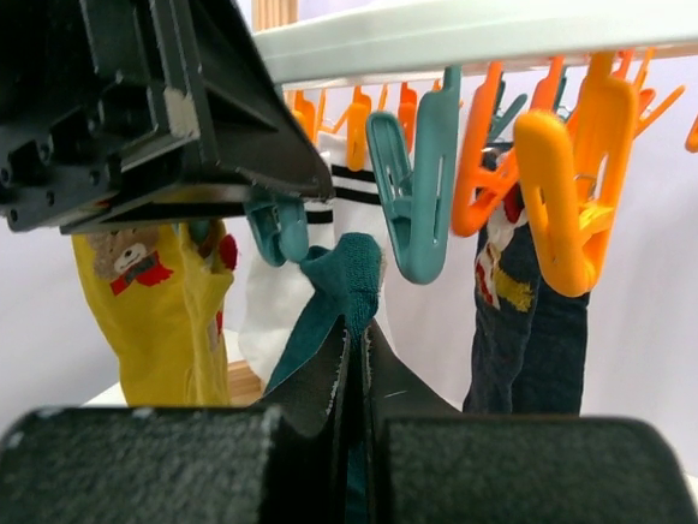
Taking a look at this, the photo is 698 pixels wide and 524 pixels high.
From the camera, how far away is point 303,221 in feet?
0.635

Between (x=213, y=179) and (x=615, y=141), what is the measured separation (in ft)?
0.333

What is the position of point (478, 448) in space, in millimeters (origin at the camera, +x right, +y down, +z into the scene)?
(9, 13, 32)

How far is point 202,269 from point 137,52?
0.422ft

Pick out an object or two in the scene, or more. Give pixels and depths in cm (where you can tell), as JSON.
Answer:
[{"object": "teal sock", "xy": [347, 274], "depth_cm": 13.5}, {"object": "yellow sock", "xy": [159, 305]}]

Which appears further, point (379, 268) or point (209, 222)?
point (209, 222)

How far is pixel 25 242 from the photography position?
0.593m

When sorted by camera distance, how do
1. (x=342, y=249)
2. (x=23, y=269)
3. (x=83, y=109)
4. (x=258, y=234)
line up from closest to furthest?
(x=83, y=109), (x=342, y=249), (x=258, y=234), (x=23, y=269)

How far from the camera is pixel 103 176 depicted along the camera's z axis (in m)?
0.105

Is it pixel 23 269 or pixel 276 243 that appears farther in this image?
pixel 23 269

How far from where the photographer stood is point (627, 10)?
4.14 inches

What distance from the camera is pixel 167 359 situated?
0.338 meters

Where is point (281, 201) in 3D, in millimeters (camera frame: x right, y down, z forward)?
(-26, -24, 186)

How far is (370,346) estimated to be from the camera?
0.371 ft

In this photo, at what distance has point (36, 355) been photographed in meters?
0.627

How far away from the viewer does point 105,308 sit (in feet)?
1.005

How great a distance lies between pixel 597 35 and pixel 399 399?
9.5 cm

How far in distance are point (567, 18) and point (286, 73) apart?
0.084 m
